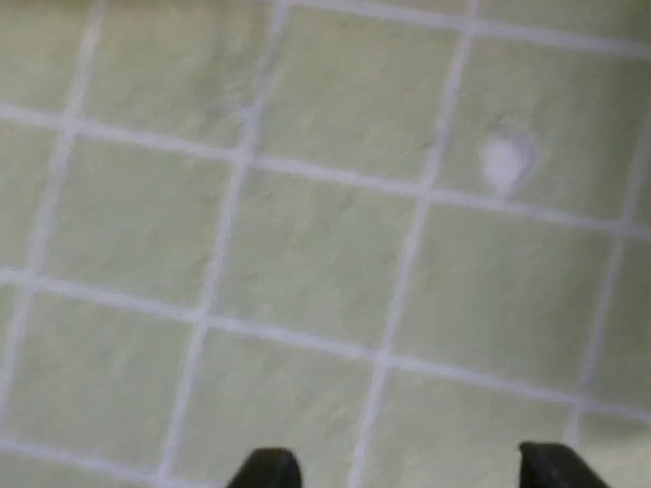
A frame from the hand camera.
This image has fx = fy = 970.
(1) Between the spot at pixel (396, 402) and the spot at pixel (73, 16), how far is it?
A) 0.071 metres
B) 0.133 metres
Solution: B)
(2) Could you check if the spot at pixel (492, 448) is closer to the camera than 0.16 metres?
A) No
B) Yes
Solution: A)
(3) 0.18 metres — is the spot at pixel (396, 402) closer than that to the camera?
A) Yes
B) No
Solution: B)
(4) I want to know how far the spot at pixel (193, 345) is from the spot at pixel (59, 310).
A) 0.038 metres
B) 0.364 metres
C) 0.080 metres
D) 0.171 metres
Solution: A)
